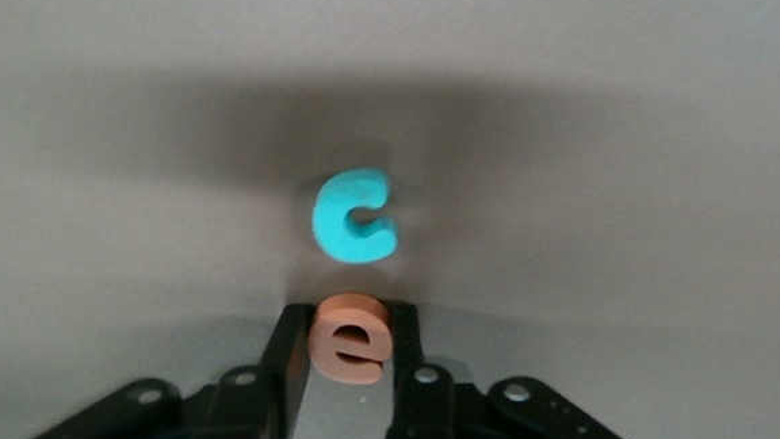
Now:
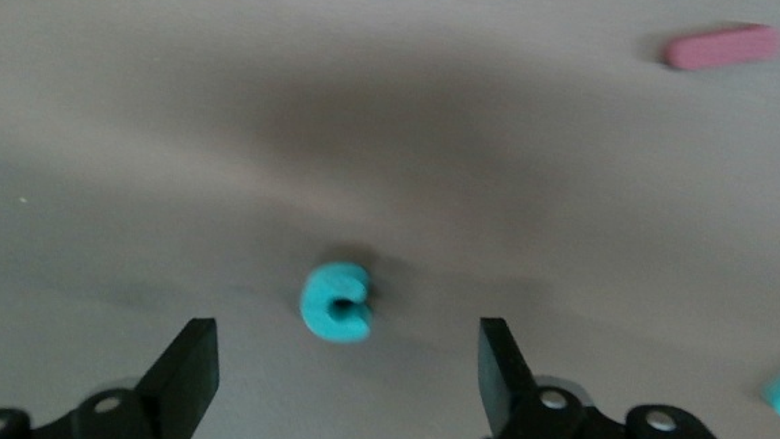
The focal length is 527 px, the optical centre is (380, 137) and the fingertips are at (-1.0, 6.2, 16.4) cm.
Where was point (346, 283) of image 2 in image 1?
[363, 187]
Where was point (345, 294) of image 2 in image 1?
[364, 202]
